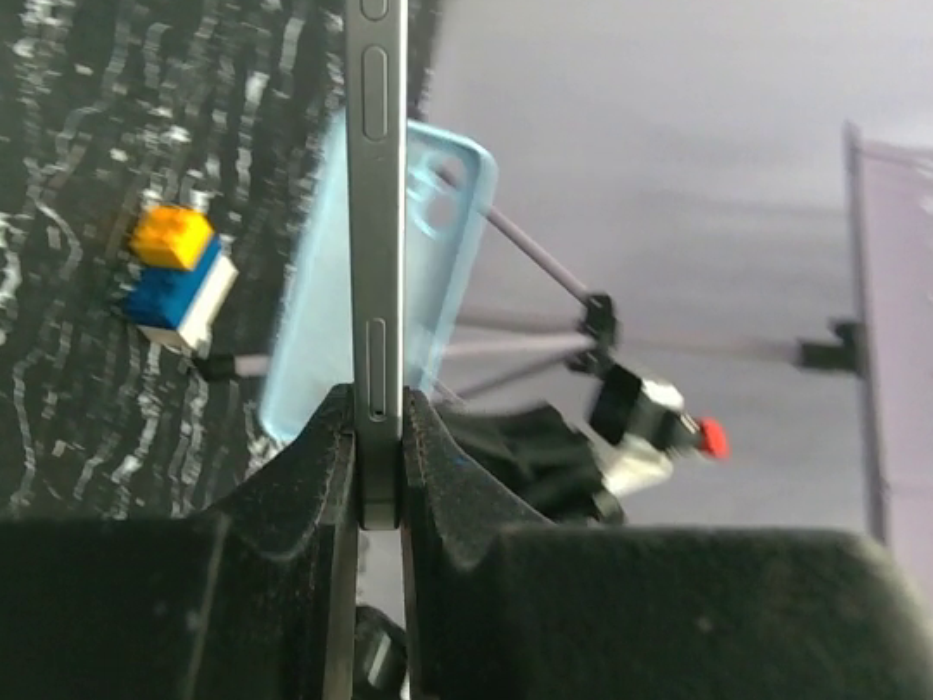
Does the toy brick block @ (x=171, y=237) fit in 7 centimetres of space side to side?
1: Yes
2: No
=> 1
What distance separates the blue case @ (x=310, y=360) from the toy brick block @ (x=171, y=237)?
1: 14.6 centimetres
2: 28.4 centimetres
=> 1
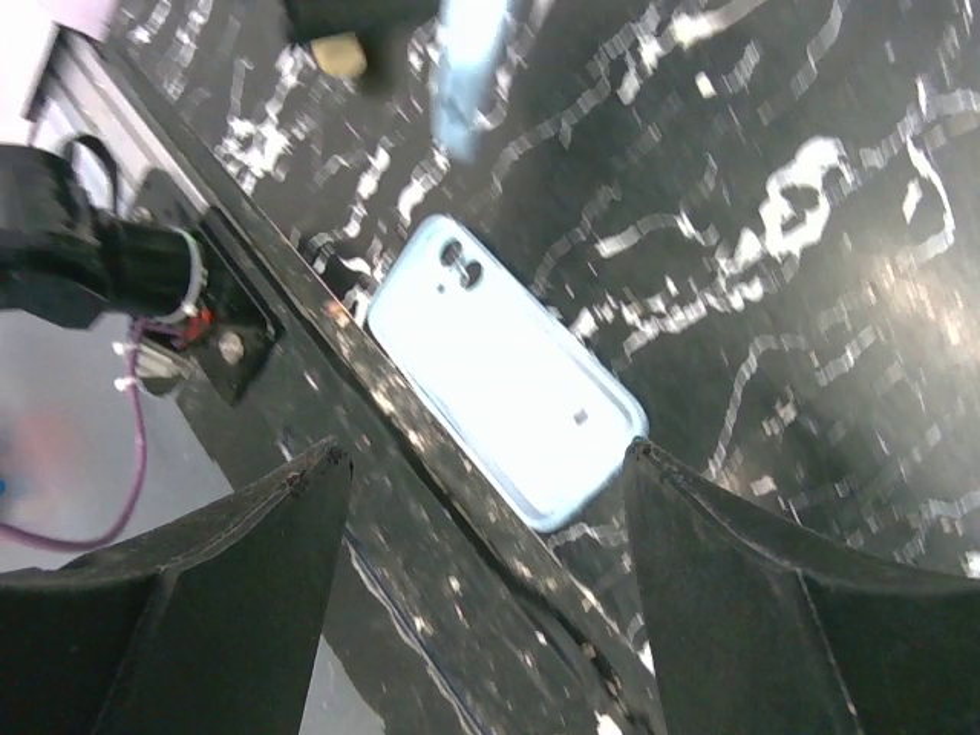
Does the phone @ (x=545, y=421) fit in 5 centimetres of space side to side?
1: Yes
2: No
=> 2
